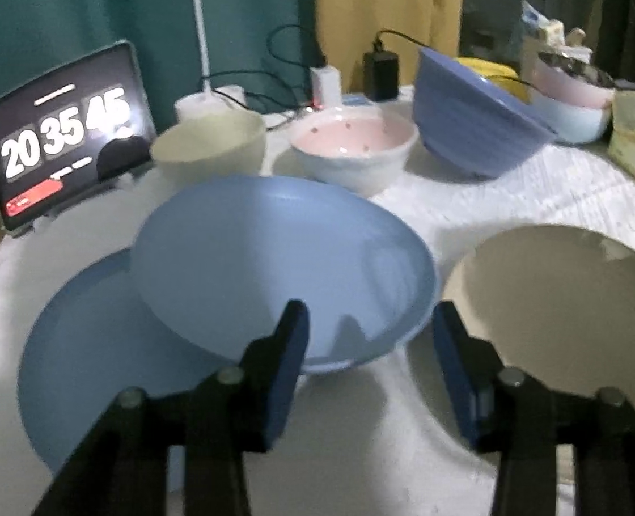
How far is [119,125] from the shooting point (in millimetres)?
377

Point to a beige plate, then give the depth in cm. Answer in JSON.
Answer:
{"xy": [580, 317], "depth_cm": 19.1}

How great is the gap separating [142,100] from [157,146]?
130 mm

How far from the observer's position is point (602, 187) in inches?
11.31

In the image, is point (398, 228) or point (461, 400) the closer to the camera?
point (461, 400)

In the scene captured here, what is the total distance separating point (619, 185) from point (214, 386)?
44.1 cm

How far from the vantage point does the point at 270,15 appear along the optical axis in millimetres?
404

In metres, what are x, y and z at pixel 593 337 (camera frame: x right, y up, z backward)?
(0.183, -0.061, -0.177)

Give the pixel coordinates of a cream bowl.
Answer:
(211, 147)

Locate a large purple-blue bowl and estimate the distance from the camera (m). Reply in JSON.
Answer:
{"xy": [478, 125], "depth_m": 0.249}

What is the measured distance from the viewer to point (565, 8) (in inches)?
29.55

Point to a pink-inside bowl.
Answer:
(353, 153)

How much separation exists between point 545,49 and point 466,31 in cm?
42.4

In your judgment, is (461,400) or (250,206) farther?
(250,206)

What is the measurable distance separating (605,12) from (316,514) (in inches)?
56.52

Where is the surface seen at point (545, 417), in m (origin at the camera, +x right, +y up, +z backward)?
(0.047, -0.036, -0.057)

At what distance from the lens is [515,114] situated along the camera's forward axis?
0.22m

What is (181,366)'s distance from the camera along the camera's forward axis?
8.09 inches

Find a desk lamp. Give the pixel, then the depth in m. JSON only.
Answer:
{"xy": [194, 0], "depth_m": 0.320}

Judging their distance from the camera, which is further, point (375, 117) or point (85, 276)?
point (375, 117)

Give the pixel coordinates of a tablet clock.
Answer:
(70, 136)

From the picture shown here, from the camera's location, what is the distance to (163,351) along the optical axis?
21.4cm

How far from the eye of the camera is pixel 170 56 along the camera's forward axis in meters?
0.39
